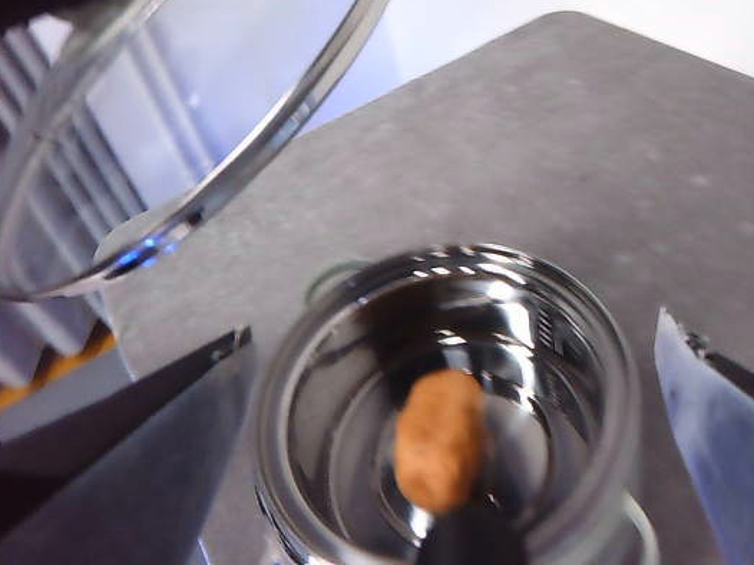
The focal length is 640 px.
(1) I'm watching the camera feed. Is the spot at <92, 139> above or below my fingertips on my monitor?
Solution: Above.
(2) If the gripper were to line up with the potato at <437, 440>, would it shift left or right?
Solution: Left.
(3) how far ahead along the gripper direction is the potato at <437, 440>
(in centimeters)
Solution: 21.5 cm.
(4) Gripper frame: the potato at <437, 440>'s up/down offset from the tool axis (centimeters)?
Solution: Down 20.6 cm.
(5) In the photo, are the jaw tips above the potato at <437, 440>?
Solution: Yes.
